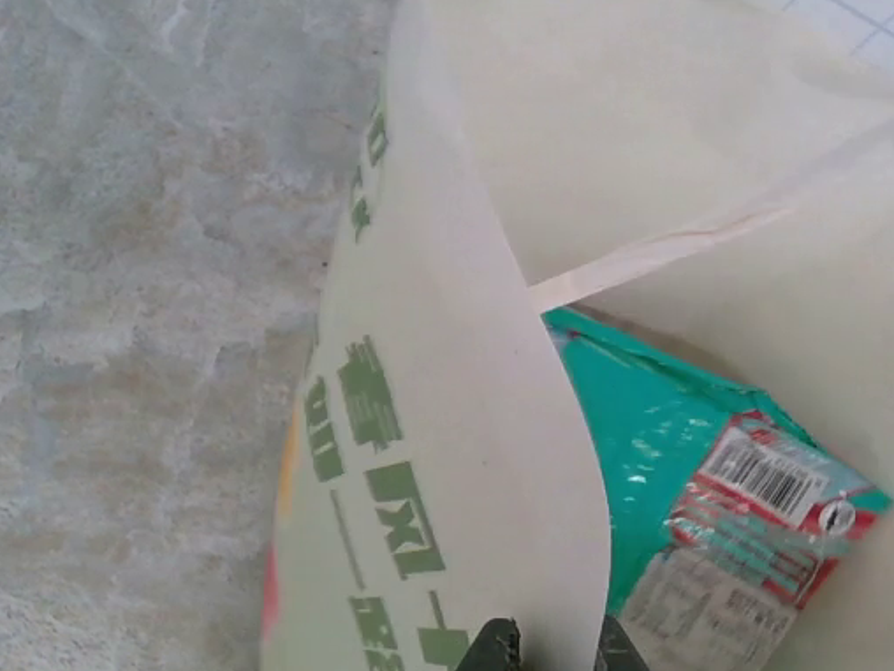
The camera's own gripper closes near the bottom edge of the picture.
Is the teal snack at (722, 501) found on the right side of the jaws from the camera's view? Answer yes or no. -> Yes.
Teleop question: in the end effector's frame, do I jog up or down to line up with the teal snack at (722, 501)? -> Down.
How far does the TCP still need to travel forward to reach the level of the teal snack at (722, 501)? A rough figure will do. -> 0.10m.
